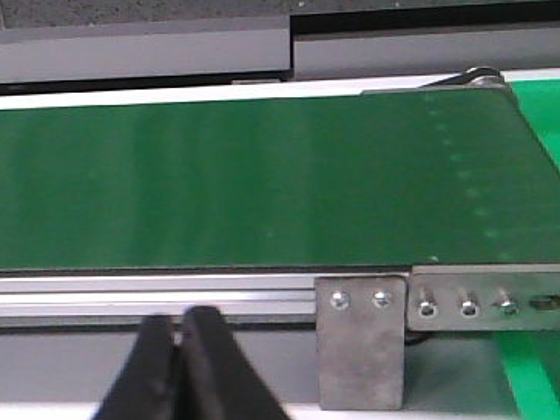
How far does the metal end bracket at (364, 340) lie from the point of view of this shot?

Somewhere near 11.7 in.

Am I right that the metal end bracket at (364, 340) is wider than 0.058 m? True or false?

false

